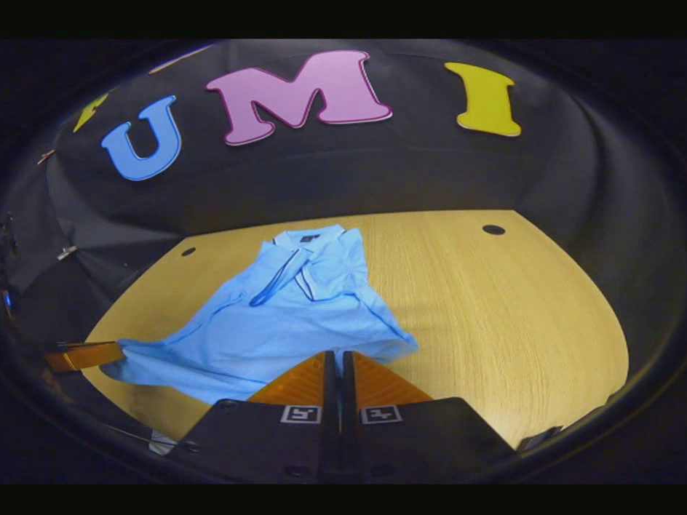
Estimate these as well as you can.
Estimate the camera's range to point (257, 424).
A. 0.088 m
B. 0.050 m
B. 0.050 m
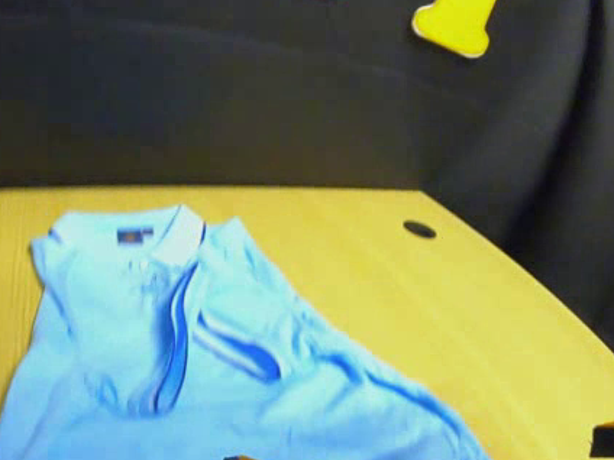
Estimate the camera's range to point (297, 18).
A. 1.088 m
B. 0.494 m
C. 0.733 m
B. 0.494 m
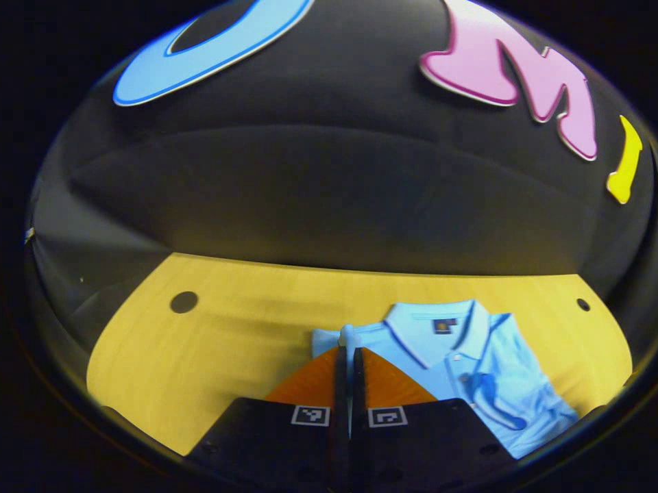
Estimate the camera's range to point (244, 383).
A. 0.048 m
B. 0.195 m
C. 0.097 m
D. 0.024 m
B. 0.195 m
